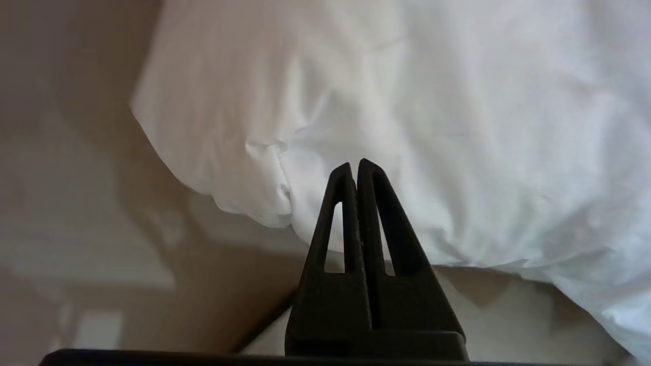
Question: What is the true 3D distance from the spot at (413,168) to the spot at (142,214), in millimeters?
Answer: 611 mm.

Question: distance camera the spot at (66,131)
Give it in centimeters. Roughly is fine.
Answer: 65 cm.

